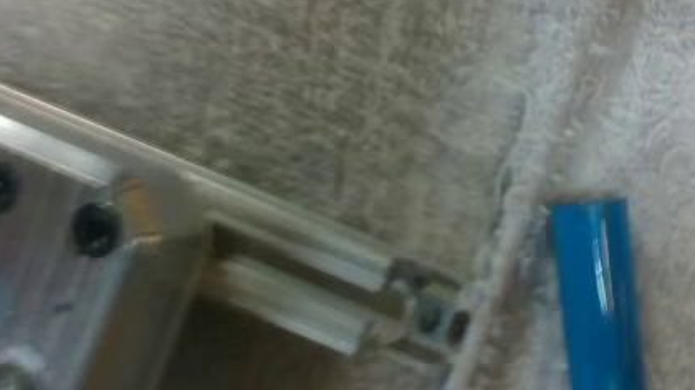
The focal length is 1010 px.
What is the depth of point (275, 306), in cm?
22.9
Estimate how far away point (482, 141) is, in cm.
24.5
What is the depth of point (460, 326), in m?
0.24
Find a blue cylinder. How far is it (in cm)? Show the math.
Pixel: (601, 336)
Opposite edges: (564, 344), (639, 337)
Size in the image = sqrt((639 - 564)**2 + (344 - 337)**2) = 75 px
True size ~ 1.7 cm
Depth = focal length * true size / size in the image = 1010 * 1.7 / 75 = 22.9 cm
